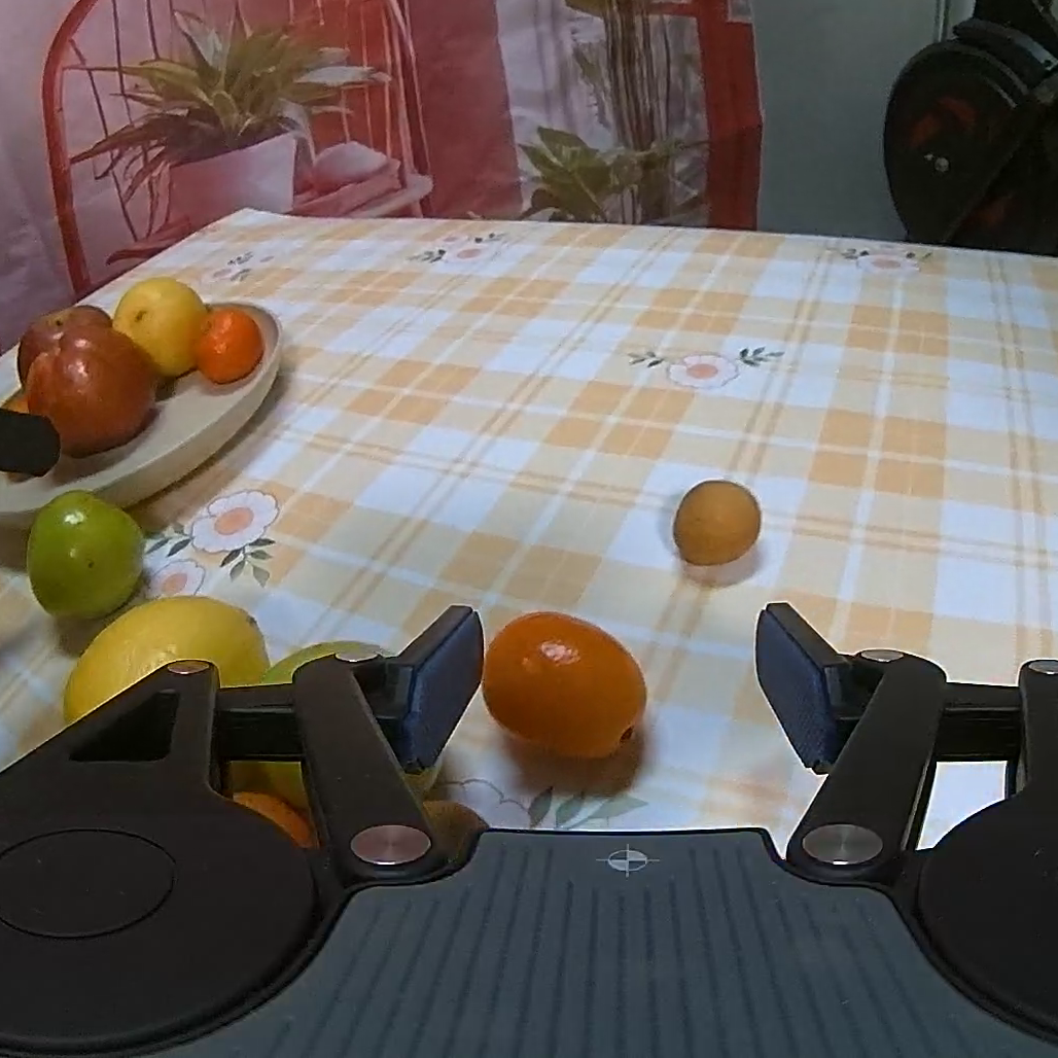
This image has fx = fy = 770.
<question>Determine the physical width of the small brown fruit.
[1] 2.8 centimeters
[2] 4.4 centimeters</question>
<answer>1</answer>
<question>Could you check which is nearer to the camera, the orange or the small brown fruit?
[1] the orange
[2] the small brown fruit</question>
<answer>1</answer>
<question>In this picture, how far from the camera is the checked worktop?
[1] 28.1 centimeters
[2] 6.7 centimeters
[3] 57.6 centimeters
[4] 13.7 centimeters</question>
<answer>1</answer>
